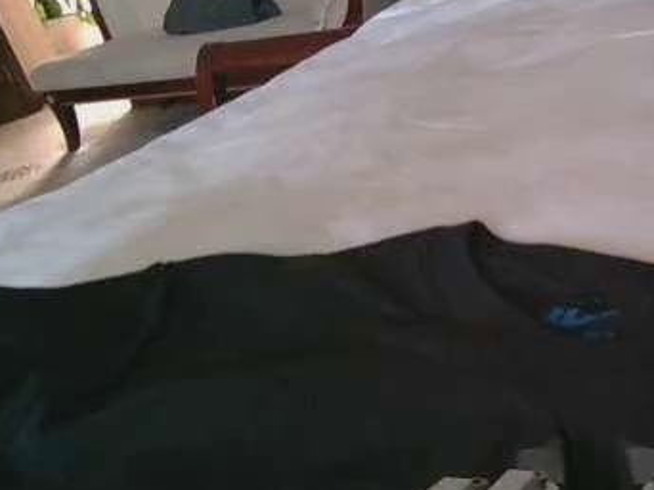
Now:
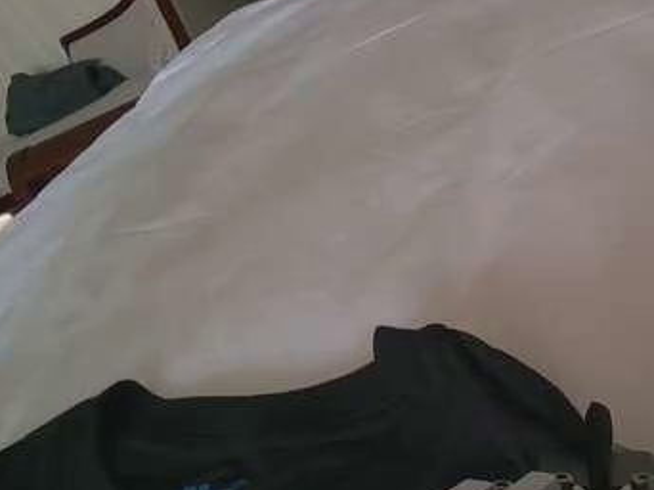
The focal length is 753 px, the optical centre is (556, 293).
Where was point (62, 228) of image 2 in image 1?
[331, 107]
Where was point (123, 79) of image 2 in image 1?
[279, 13]
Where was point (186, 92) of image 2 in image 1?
[424, 33]
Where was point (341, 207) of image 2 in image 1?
[645, 152]
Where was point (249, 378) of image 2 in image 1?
[592, 249]
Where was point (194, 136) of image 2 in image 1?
[453, 68]
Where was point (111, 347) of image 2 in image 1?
[429, 202]
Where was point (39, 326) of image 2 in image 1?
[341, 172]
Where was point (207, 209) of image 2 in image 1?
[492, 125]
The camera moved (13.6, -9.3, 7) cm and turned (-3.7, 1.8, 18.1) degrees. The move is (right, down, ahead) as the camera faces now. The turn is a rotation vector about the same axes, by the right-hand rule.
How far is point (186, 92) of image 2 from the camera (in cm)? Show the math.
Same point in image 1: (424, 33)
Lens distortion: small
With the camera's turn undone = (424, 33) rotated by (3.7, -1.8, -18.1) degrees = (312, 36)
Disparity in x = 312 - 186 = 126 px
Pixels from centre = 312 - 556 = -244 px
Depth = (focal length * move right - pixels from centre * move ahead) / disparity = (753 * 13.6 - (-244) * 7) / 126 = (10240.8 - (-1708)) / 126 = 11948.8 / 126 = 94.8 cm
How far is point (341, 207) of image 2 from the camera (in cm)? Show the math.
Same point in image 1: (645, 152)
Lens distortion: small
With the camera's turn undone = (645, 152) rotated by (3.7, -1.8, -18.1) degrees = (566, 85)
Disparity in x = 566 - 341 = 225 px
Pixels from centre = 566 - 556 = 10 px
Depth = (focal length * move right - pixels from centre * move ahead) / disparity = (753 * 13.6 - 10 * 7) / 225 = (10240.8 - 70) / 225 = 10170.8 / 225 = 45.2 cm
